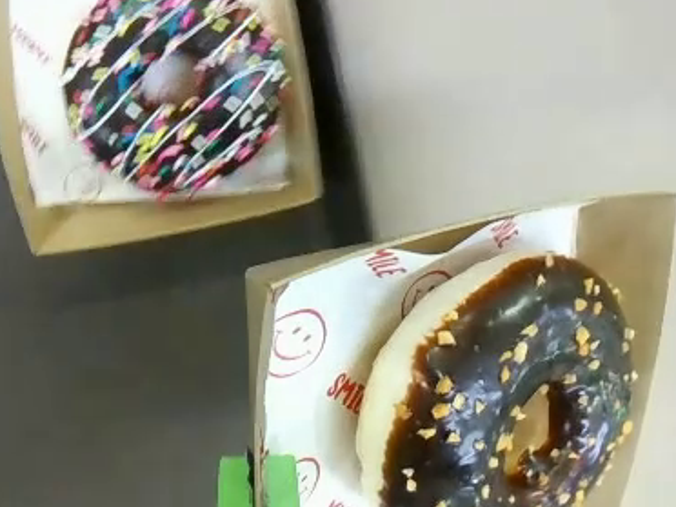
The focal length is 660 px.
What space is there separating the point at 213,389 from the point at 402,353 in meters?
0.220

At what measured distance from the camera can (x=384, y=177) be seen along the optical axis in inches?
13.28

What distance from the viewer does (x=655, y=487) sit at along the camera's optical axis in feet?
1.504

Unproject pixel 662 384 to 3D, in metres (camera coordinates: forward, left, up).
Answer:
(0.424, -0.232, -0.089)

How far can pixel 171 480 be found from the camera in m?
0.362

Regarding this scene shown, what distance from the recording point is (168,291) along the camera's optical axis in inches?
12.89

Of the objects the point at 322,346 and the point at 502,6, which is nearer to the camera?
the point at 322,346

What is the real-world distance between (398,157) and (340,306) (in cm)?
19.7

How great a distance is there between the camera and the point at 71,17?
26.1 centimetres

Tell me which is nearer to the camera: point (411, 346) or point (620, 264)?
point (411, 346)

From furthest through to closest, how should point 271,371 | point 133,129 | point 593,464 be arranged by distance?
1. point 133,129
2. point 593,464
3. point 271,371

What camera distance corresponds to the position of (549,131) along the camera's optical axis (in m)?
0.349

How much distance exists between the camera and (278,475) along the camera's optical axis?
0.129 metres

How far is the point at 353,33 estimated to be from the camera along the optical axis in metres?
0.313

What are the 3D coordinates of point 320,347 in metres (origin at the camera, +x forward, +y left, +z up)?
(0.151, 0.004, -0.022)

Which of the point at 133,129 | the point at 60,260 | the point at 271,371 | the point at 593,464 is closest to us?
the point at 271,371

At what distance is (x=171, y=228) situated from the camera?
11.26 inches

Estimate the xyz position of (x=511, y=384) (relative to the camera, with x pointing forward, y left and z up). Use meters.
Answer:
(0.153, -0.042, -0.031)

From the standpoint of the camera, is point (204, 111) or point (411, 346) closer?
point (411, 346)

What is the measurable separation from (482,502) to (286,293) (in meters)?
0.075

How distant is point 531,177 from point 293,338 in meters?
0.246

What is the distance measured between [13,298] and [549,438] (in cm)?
26.6

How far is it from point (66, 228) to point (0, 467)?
0.542ft
